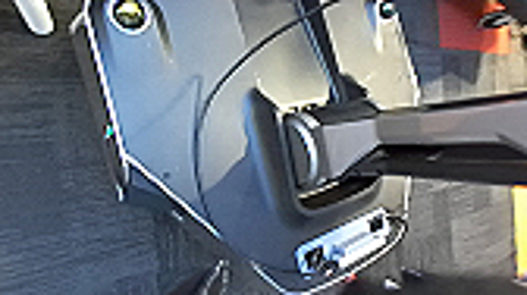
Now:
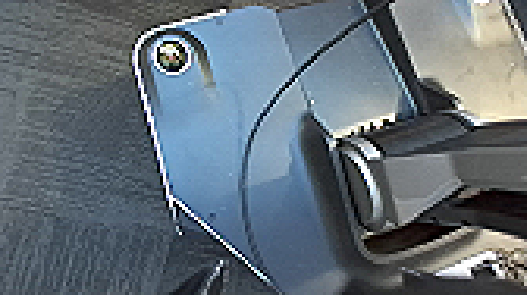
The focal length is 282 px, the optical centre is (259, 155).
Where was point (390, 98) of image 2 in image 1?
[318, 86]
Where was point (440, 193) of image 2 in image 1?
[364, 150]
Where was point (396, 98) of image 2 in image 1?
[324, 86]
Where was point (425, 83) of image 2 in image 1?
[344, 76]
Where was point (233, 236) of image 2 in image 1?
[188, 195]
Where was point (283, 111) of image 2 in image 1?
[236, 85]
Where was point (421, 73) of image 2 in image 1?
[343, 68]
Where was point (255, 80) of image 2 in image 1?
[211, 52]
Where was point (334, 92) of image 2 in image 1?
[275, 75]
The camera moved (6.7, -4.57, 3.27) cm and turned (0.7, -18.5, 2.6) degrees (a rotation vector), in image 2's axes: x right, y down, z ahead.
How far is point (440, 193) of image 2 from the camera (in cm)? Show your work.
Match in image 1: (364, 150)
Lens distortion: small
With the camera's turn undone = (364, 150) rotated by (-0.7, 18.5, -2.6) degrees = (486, 145)
Parallax in y = 145 − 193 = -48 px
Pixels from centre = 145 − 155 = -10 px
Depth = (focal length × move down − pixels from centre × move ahead) / parallax = (282 × (-4.57) − (-10) × 3.27) / (-48) = (-1288.74 − (-32.7)) / (-48) = -1256.04 / (-48) = 26.2 cm
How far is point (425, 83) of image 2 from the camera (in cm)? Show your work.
Match in image 1: (344, 76)
Lens distortion: small
With the camera's turn undone = (344, 76) rotated by (-0.7, 18.5, -2.6) degrees = (453, 60)
Parallax in x = 453 − 425 = 28 px
Pixels from centre = 453 − 259 = 194 px
Depth = (focal length × move right − pixels from centre × move ahead) / parallax = (282 × 6.7 − 194 × 3.27) / 28 = (1889.4 − 634.38) / 28 = 1255.02 / 28 = 44.8 cm
